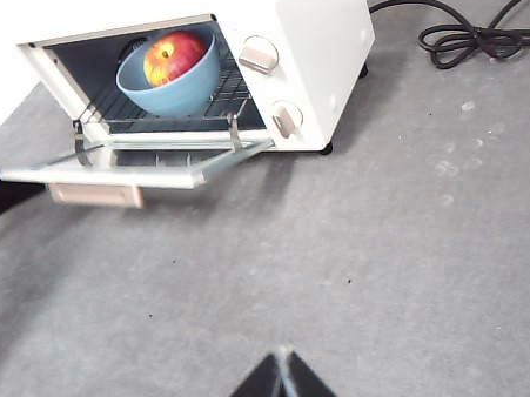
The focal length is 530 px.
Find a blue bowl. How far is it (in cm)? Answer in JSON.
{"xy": [182, 95], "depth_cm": 56.4}
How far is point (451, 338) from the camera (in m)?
0.439
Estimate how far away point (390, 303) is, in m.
0.477
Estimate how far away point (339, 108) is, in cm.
61.0
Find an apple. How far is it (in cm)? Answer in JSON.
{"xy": [172, 56], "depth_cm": 56.0}
